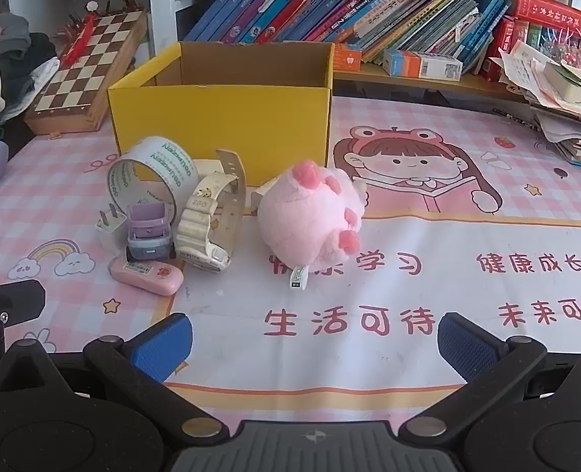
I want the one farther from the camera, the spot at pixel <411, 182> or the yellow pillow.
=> yellow pillow not found
Locate the pink case with one point.
=> <147, 276>
Where in the image can you see a pink plush toy?
=> <313, 212>
